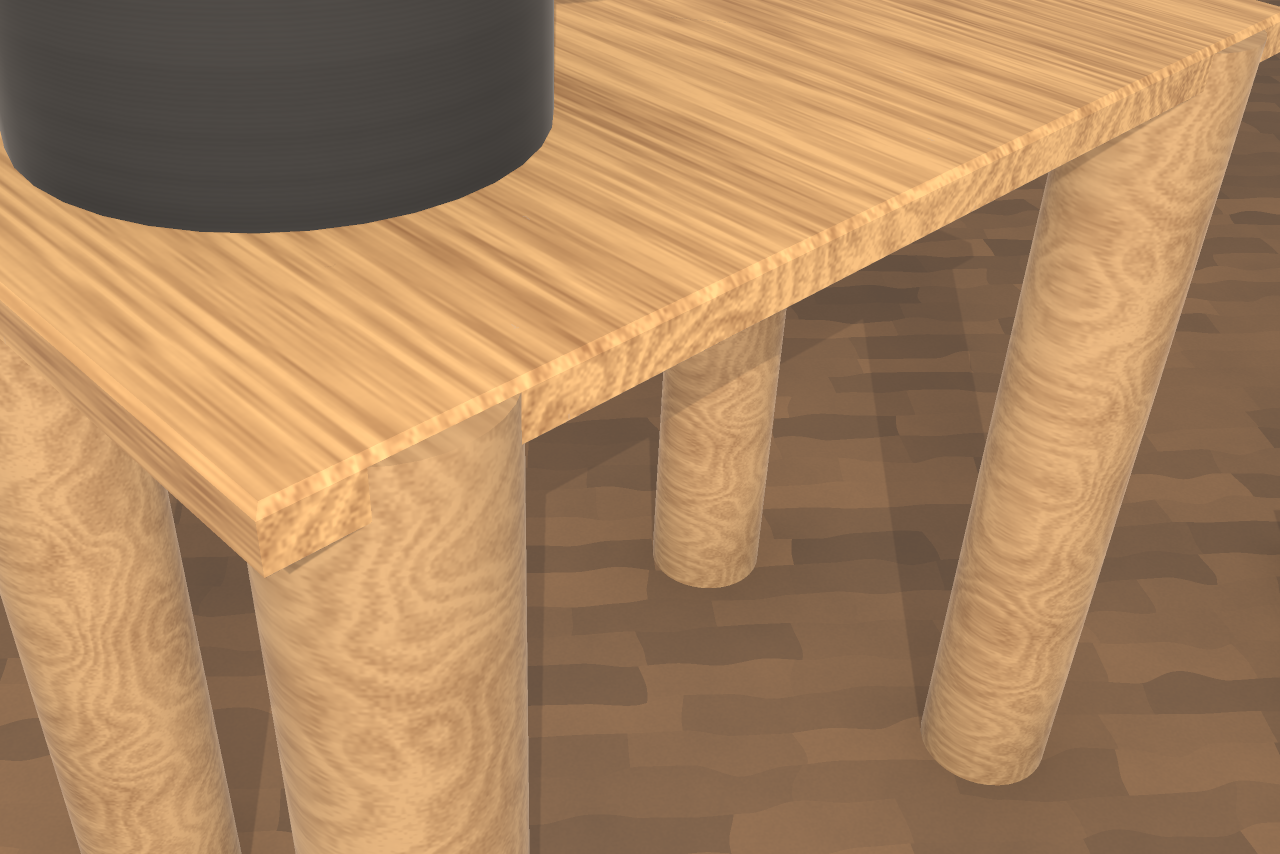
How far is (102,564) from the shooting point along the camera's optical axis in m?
0.208

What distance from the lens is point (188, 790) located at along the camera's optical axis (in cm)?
24.3

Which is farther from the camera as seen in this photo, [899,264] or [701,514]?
[899,264]

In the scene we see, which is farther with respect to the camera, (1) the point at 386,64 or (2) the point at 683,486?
(2) the point at 683,486

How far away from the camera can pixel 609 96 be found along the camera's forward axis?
0.597ft

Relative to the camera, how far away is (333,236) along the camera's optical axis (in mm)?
147

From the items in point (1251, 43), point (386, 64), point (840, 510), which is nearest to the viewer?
point (386, 64)

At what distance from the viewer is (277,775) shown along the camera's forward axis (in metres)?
0.299

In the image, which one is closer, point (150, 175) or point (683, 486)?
point (150, 175)

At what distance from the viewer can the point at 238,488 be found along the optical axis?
0.112 m

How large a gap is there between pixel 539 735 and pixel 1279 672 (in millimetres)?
182

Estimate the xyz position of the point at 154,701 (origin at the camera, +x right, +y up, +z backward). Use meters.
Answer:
(-0.081, -0.046, -0.227)

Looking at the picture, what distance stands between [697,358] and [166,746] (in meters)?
0.143

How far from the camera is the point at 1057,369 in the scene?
9.63 inches

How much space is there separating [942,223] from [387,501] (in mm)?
85

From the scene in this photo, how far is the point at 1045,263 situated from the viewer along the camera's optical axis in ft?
0.785

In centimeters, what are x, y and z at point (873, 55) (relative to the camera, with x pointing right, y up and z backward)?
(3.4, 5.4, -19.9)

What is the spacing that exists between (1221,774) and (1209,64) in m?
0.174

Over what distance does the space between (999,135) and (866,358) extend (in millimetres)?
273

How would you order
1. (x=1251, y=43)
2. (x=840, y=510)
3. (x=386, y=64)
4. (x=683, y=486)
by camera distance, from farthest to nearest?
(x=840, y=510) > (x=683, y=486) > (x=1251, y=43) > (x=386, y=64)

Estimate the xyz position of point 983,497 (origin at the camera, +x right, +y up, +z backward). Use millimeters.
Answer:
(68, -14, -272)

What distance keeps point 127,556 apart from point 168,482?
9.7 cm

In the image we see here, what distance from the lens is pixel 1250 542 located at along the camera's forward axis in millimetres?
378
